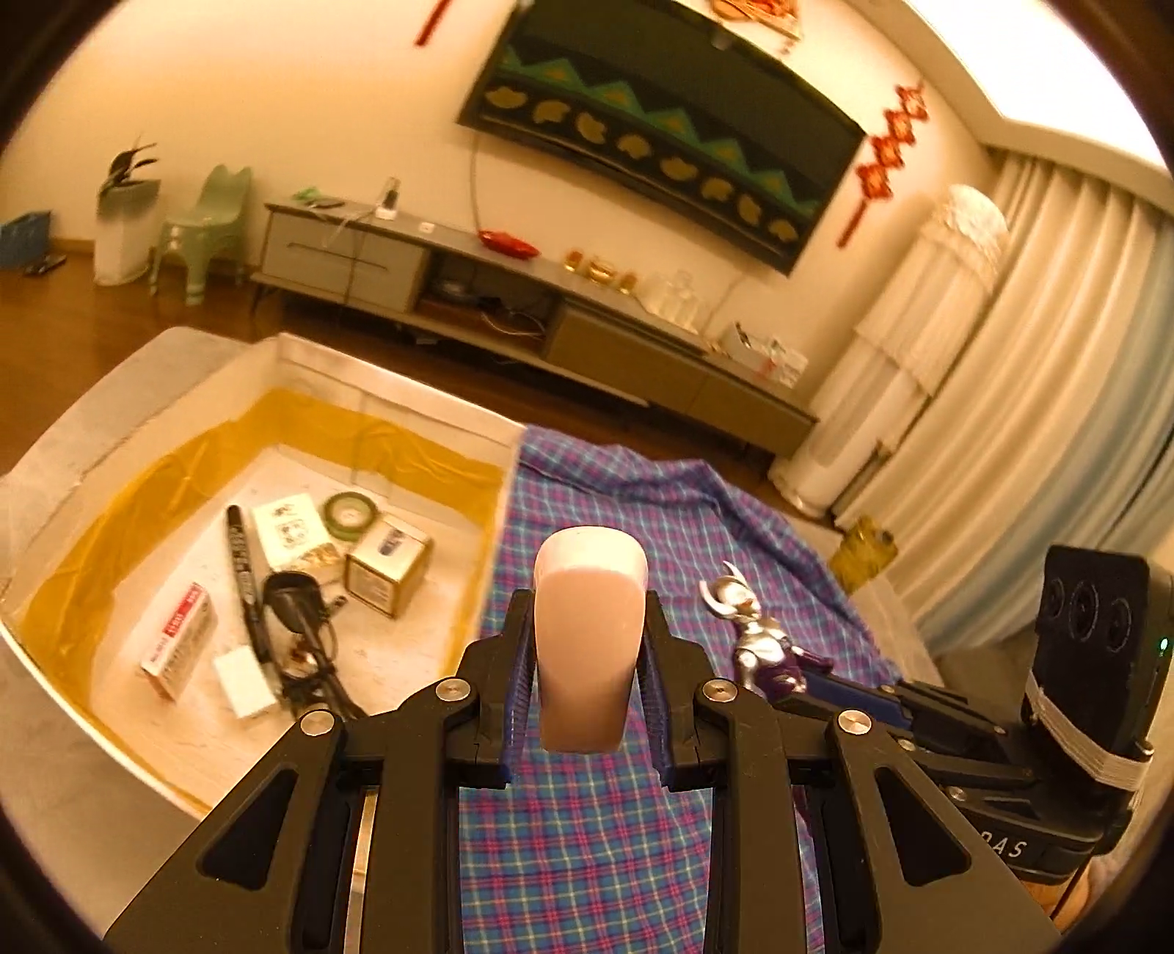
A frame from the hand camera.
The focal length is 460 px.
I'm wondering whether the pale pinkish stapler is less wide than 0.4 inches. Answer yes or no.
no
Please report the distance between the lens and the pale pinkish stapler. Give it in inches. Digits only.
3.8
